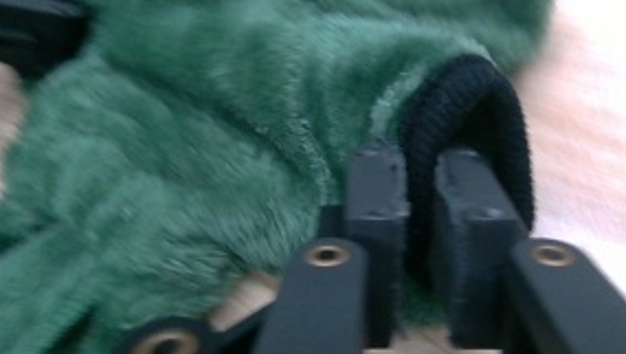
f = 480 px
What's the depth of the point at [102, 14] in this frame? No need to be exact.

The estimated depth of the point at [102, 14] from the camera is 164 millimeters.

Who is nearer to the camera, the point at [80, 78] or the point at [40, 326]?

Weighing the point at [80, 78] against the point at [40, 326] for camera distance, the nearer is the point at [40, 326].

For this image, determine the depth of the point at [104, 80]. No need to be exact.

The point at [104, 80] lies at roughly 144 millimeters from the camera.

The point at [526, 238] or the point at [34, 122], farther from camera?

In terms of distance to the camera, between the point at [526, 238] and the point at [34, 122] the larger belongs to the point at [34, 122].

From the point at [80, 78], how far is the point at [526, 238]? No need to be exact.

The distance from the point at [80, 78] to the point at [526, 238] is 133 millimeters.

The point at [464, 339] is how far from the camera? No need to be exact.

The point at [464, 339] has a depth from the camera of 76 millimeters.

